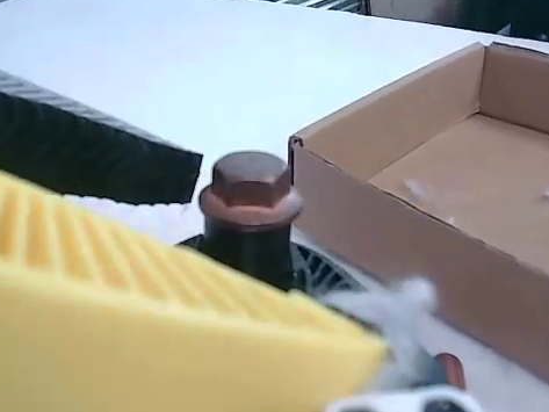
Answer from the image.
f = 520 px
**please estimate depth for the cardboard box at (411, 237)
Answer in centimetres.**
17.5 cm

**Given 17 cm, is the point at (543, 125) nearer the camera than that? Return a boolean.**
False

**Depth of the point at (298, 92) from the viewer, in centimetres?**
35.7 cm

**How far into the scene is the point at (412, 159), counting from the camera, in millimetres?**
260 mm

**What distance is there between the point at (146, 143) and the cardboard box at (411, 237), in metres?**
0.101 m

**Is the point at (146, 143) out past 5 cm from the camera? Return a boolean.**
True

